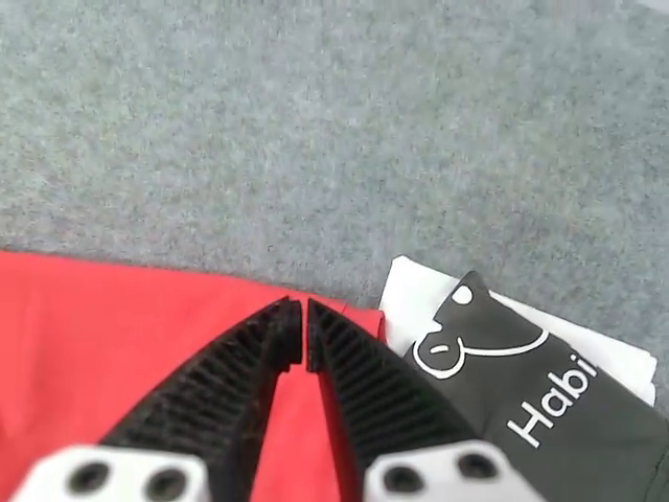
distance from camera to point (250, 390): 0.097 metres.
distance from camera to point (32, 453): 0.249 metres.
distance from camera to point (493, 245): 0.293 metres.
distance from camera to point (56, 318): 0.256 metres.
